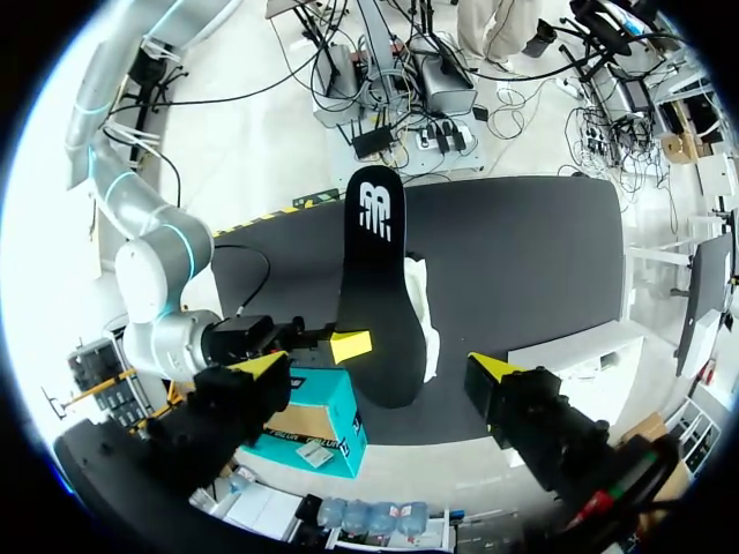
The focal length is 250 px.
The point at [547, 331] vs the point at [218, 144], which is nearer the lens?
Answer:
The point at [547, 331]
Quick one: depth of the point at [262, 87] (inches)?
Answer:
Approx. 50.7 inches
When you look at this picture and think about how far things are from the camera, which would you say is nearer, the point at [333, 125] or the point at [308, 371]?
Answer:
The point at [308, 371]
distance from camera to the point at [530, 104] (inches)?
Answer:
Approx. 38.9 inches
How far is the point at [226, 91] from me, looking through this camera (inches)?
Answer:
Approx. 52.9 inches
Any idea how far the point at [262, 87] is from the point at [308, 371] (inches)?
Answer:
Approx. 75.2 inches
